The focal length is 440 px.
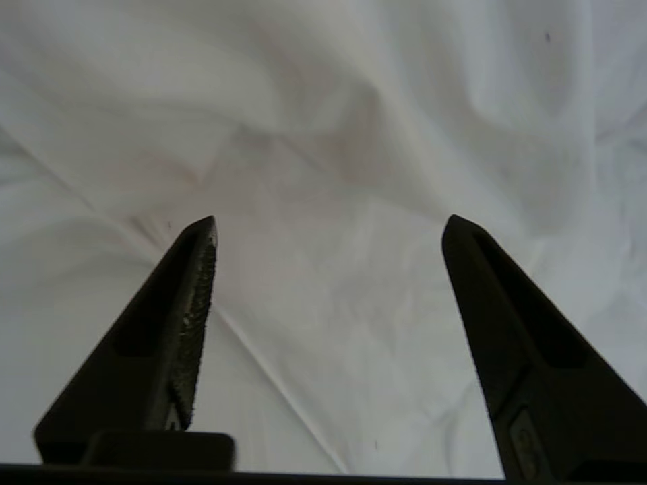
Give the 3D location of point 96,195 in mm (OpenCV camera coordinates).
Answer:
(-82, -17, 151)

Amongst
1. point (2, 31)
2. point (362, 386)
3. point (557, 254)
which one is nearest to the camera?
point (2, 31)

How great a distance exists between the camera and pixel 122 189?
154 millimetres

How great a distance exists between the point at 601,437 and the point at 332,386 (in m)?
0.127

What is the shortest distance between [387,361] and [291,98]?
0.118m

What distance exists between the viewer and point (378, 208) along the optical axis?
20.5cm

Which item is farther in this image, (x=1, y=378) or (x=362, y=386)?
(x=362, y=386)

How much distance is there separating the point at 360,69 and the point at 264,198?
0.063m

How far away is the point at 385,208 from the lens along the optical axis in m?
0.206

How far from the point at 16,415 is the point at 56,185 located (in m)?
0.081

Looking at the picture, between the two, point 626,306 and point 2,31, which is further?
point 626,306

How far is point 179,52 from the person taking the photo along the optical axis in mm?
129

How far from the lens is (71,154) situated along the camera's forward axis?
144mm

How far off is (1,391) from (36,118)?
9.4cm

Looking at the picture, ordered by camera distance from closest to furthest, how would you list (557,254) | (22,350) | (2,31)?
1. (2,31)
2. (22,350)
3. (557,254)

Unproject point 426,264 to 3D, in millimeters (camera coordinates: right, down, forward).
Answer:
(49, 10, 211)

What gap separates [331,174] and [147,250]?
84mm

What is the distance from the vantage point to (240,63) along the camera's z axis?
137 millimetres

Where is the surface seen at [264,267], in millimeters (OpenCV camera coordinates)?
(-24, 10, 176)

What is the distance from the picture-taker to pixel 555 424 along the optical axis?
72 millimetres

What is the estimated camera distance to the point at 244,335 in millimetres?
173

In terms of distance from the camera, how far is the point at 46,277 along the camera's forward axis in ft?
0.502

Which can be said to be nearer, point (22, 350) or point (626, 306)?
point (22, 350)
